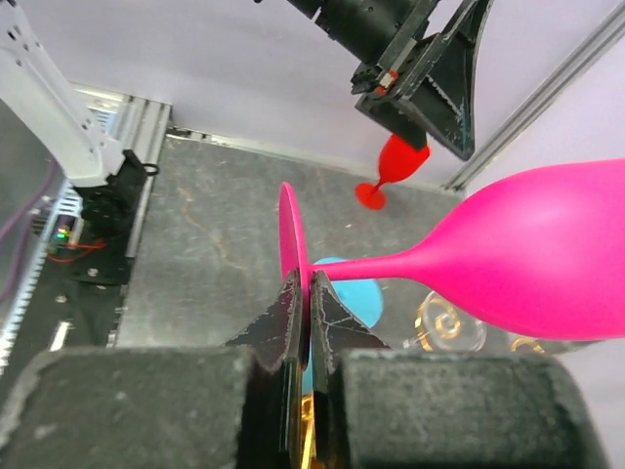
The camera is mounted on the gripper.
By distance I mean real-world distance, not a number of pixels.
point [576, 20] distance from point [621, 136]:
23 cm
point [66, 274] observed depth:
53 cm
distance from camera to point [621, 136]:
63 cm
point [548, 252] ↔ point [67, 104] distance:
46 cm
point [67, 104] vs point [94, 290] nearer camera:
point [67, 104]
